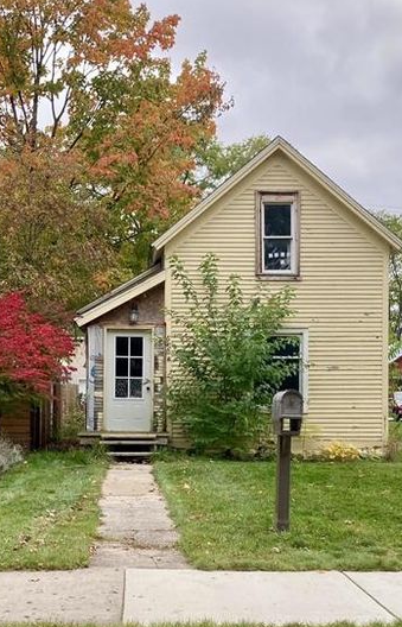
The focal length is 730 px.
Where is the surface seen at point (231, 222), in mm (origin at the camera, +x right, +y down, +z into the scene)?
(649, -1910, 15452)

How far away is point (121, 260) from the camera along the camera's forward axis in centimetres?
2193

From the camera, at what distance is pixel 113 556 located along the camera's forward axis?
6425mm

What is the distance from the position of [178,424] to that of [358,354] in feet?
13.5

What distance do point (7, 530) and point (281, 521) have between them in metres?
2.69

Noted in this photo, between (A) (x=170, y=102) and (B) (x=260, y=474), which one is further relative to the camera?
(A) (x=170, y=102)

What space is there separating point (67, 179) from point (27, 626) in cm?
1398

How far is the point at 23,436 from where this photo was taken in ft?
49.7

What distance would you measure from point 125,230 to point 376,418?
369 inches

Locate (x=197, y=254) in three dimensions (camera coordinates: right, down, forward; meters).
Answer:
(-0.08, -1.24, 15.44)

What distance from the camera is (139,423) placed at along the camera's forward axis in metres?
15.2

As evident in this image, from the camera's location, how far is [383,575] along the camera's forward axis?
234 inches

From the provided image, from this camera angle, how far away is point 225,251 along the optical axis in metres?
15.5

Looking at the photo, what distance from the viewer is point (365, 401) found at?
15.6 metres

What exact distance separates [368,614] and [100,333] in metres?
10.9

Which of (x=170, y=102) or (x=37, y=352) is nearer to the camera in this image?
(x=37, y=352)

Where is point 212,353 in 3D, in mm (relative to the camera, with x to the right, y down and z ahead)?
(231, 775, 14249)

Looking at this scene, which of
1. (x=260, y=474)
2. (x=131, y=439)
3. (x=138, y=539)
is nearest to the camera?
(x=138, y=539)

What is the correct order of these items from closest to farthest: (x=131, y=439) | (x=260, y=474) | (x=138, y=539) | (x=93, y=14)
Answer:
1. (x=138, y=539)
2. (x=260, y=474)
3. (x=131, y=439)
4. (x=93, y=14)

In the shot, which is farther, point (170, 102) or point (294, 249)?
point (170, 102)

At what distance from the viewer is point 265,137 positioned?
3702 cm

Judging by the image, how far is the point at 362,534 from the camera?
7.25m

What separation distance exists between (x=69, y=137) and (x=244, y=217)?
26.6ft
